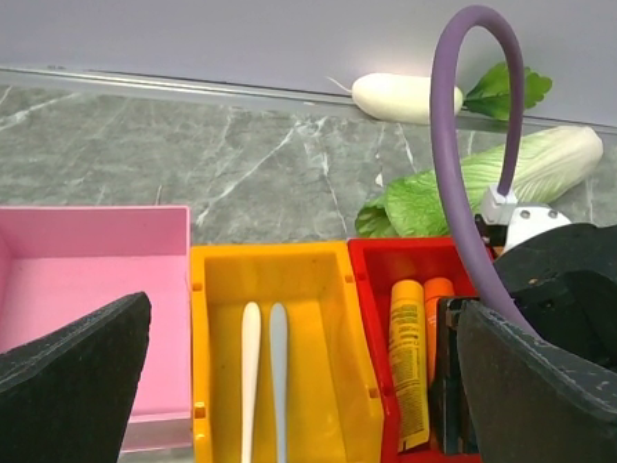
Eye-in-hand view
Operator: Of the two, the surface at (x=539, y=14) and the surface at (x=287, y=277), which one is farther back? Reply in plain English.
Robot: Of the two, the surface at (x=539, y=14) and the surface at (x=287, y=277), the farther is the surface at (x=539, y=14).
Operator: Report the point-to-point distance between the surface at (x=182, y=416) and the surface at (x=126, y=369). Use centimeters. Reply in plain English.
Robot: The distance separating the surface at (x=182, y=416) and the surface at (x=126, y=369) is roughly 21.9 centimetres.
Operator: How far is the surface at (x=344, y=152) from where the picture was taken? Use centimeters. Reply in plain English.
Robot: In this image, the depth of the surface at (x=344, y=152) is roughly 58.9 centimetres.
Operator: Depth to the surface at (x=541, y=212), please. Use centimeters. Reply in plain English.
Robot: The image puts the surface at (x=541, y=212) at a depth of 33.0 centimetres.
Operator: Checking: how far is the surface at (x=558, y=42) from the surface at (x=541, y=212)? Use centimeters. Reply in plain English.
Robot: A straight line from the surface at (x=558, y=42) to the surface at (x=541, y=212) would be 36.0 centimetres long.
